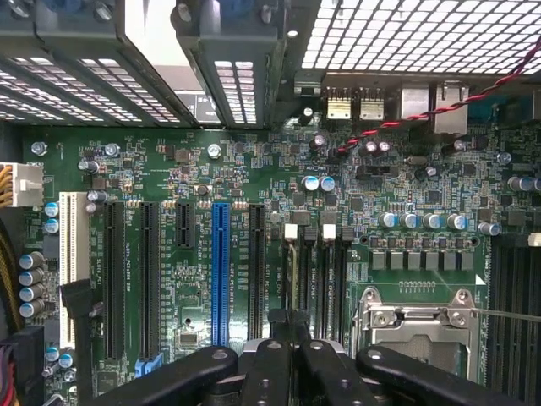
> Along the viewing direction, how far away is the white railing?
I don't see a white railing.
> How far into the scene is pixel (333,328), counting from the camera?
19.6 centimetres.
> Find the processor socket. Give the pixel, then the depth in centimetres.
(418,318), 19.5 centimetres
